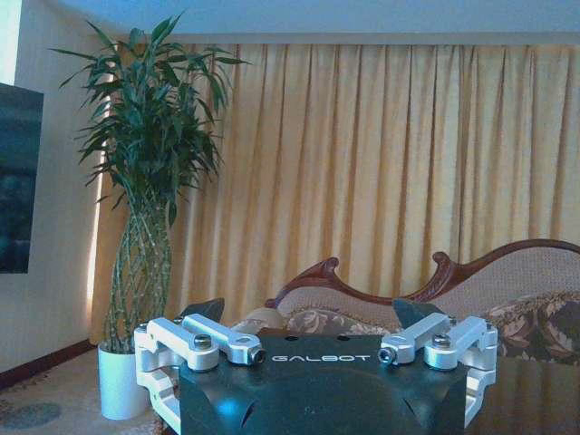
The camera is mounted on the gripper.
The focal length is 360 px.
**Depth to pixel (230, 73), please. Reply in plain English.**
The camera sees pixel (230, 73) at a depth of 2.60 meters.

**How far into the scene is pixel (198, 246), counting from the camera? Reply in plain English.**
Pixel (198, 246) appears at a camera distance of 2.57 meters.

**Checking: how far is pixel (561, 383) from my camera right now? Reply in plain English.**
Seen from the camera, pixel (561, 383) lies at a depth of 0.57 meters.

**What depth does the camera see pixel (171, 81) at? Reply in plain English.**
The camera is separated from pixel (171, 81) by 2.02 meters.

